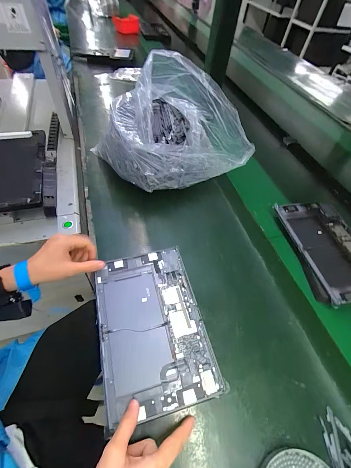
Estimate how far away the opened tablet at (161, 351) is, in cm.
38.4
